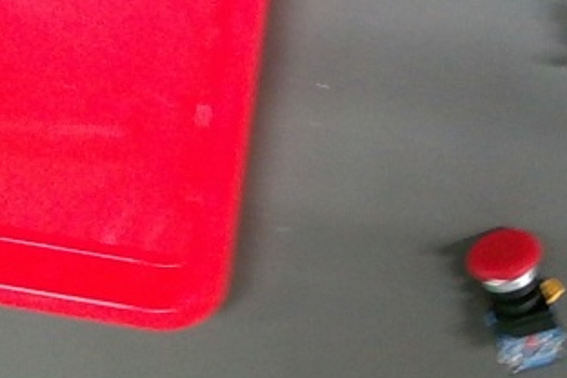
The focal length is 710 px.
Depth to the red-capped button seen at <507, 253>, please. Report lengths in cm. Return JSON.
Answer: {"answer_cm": 37.1}
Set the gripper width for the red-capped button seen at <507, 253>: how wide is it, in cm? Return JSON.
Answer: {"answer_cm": 3.7}
